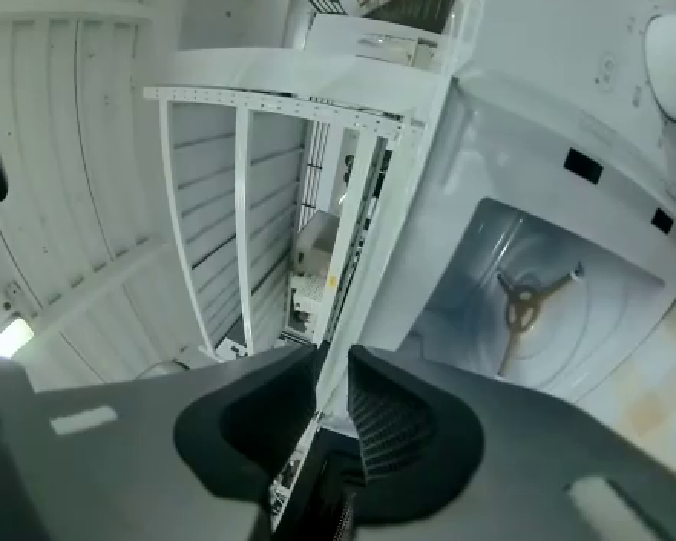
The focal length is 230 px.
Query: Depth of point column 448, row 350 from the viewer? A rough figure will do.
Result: 39 cm
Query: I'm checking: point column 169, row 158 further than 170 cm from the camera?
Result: No
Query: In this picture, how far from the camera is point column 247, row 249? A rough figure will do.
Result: 97 cm
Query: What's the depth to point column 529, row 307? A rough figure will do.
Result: 25 cm
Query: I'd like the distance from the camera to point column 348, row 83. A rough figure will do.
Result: 81 cm
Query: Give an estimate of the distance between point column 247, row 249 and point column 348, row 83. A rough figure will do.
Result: 86 cm
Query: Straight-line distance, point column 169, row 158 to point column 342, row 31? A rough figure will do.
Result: 282 cm
